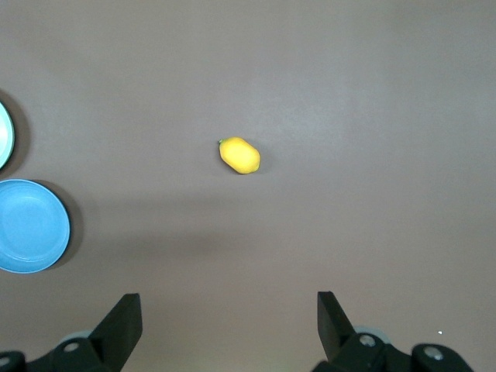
Looking at the picture, what's the actual width of the lemon?
[A] 2 in
[B] 6 in
[C] 4 in
[D] 1 in
A
Could you estimate how far the lemon is from the camera?
[A] 13 in
[B] 23 in
B
What's the z-distance of the blue plate at (35,228) from the camera?
[A] 25 in
[B] 52 in
A
wondering how long the lemon is
[A] 4 in
[B] 13 in
[C] 2 in
[D] 7 in
A
